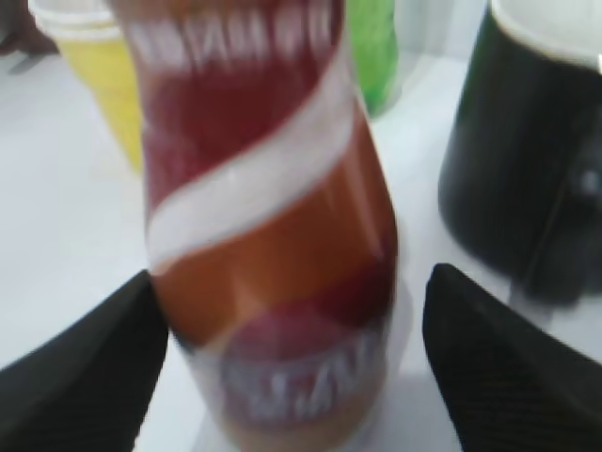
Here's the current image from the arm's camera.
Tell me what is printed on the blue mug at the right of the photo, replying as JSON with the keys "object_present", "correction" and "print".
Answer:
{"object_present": false, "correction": "The mug-like object at the right is black, not blue.", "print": null}
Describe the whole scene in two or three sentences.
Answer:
A blurry close-up shows a dark red and orange-brown bottle-like object with a pale diagonal band, standing between two dark gripper fingers. Behind it on a white surface are a yellow object with a pale rim, something bright green and a black, mug-like object. The lighting is bright, and most of the view is out of focus.
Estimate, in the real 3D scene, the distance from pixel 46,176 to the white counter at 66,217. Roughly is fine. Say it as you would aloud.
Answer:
four centimetres
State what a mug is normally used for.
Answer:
A mug is normally used for holding drinks, often hot ones such as coffee or tea.
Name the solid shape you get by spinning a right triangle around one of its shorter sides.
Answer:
Spinning it that way makes a cone.
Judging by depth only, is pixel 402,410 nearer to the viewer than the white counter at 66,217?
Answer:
yes
